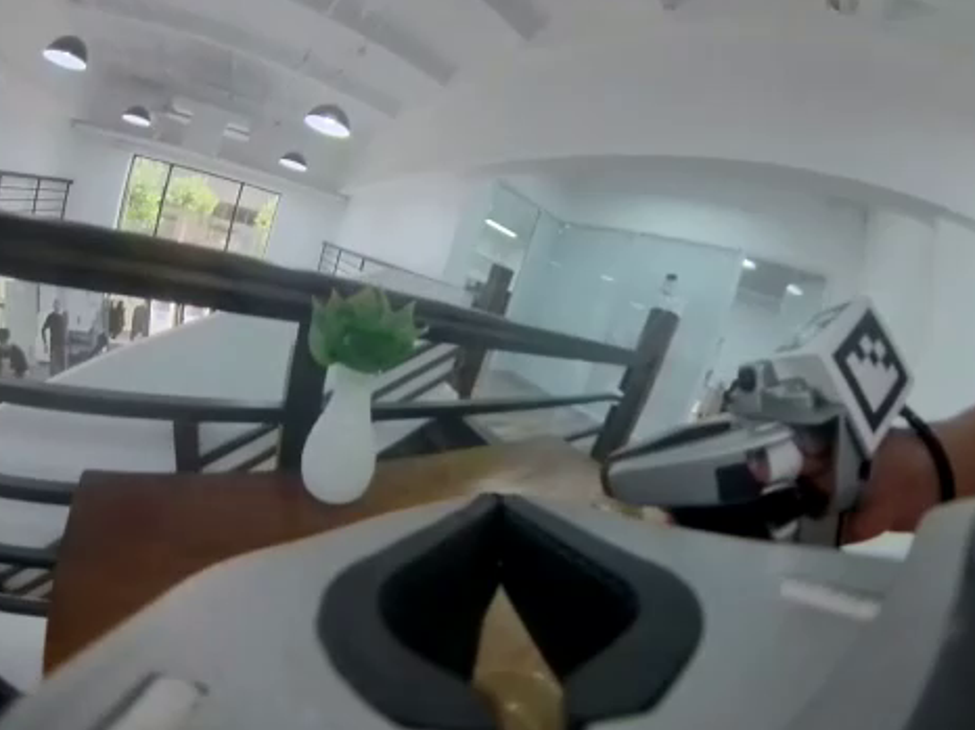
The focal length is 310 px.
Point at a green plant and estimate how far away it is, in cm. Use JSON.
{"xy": [356, 331], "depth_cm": 34.6}
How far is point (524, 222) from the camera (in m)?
4.231
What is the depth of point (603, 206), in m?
3.925
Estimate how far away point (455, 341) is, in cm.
67.2
